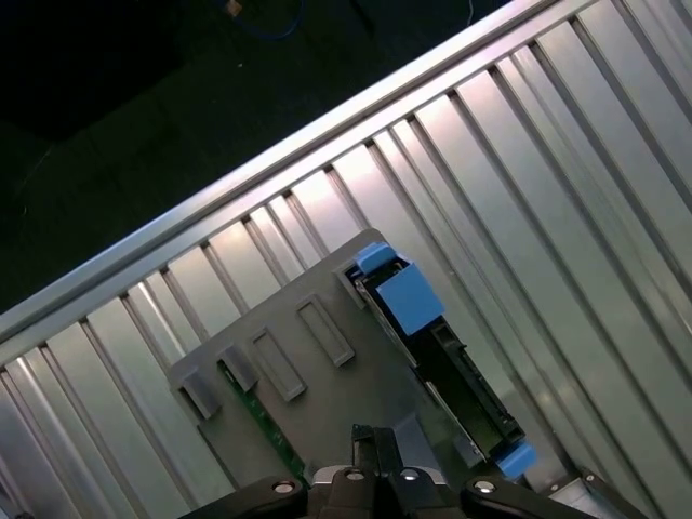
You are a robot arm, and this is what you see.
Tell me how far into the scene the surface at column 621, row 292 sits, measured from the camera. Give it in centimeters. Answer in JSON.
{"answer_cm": 34.6}
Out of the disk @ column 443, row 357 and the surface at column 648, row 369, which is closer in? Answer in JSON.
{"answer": "disk @ column 443, row 357"}
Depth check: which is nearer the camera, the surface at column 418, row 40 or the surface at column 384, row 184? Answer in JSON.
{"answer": "surface at column 384, row 184"}
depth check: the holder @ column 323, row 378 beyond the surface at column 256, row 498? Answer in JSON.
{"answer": true}
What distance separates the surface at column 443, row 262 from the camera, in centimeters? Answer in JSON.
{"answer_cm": 34.7}
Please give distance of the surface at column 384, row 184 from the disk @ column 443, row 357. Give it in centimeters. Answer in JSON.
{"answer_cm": 18.9}
